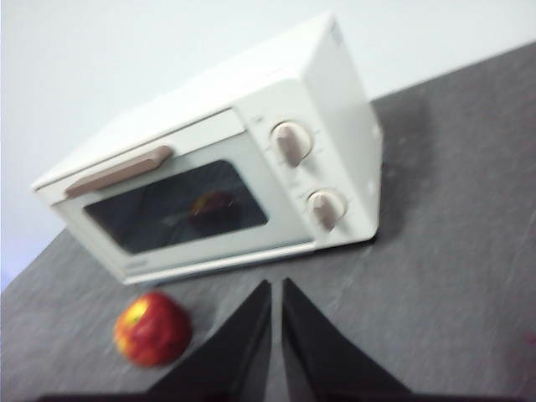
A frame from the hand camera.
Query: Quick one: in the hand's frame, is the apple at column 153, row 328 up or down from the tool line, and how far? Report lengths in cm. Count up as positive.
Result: -18.4
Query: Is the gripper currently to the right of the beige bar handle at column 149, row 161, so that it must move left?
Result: Yep
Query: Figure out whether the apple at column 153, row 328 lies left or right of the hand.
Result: left
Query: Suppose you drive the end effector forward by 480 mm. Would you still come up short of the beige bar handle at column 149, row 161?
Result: Nope
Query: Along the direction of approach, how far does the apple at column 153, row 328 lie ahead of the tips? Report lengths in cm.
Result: 20.1
